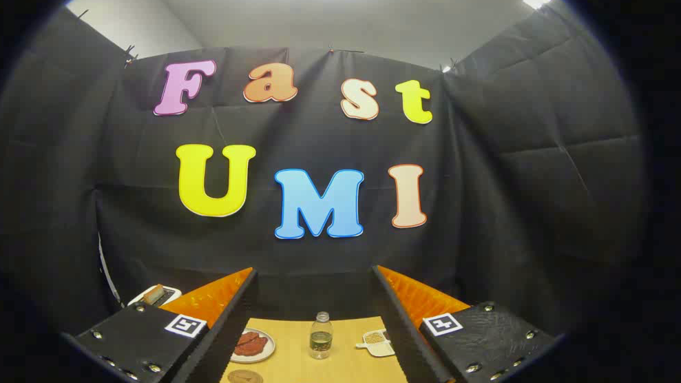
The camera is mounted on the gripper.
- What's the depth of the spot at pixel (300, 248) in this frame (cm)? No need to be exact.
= 76
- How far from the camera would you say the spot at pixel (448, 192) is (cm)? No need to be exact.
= 89
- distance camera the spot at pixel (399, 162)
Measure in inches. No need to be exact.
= 33
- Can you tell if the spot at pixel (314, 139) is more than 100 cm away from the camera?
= No
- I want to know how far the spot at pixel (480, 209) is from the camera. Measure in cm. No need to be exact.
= 80
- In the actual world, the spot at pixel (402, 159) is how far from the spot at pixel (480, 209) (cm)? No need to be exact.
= 42
